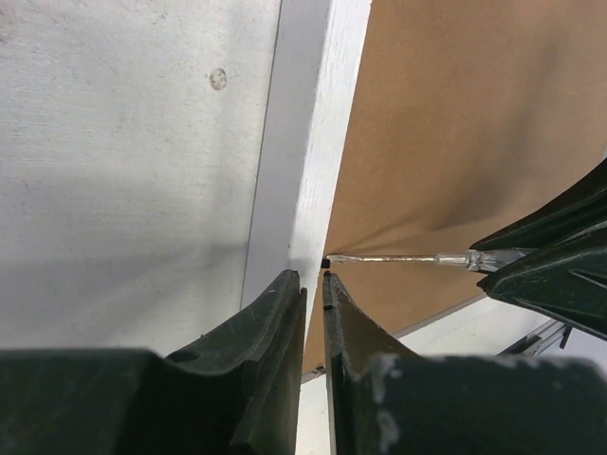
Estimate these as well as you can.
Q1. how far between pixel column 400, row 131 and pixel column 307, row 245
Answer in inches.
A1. 2.8 inches.

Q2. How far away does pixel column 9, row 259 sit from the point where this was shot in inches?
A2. 4.6 inches.

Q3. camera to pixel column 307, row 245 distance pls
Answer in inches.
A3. 6.1 inches.

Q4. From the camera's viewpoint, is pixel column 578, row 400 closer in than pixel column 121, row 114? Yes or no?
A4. Yes.

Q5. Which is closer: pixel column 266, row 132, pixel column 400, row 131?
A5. Pixel column 266, row 132.

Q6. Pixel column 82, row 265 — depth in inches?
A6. 5.1 inches.

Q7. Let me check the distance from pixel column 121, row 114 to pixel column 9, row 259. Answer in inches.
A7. 2.0 inches.

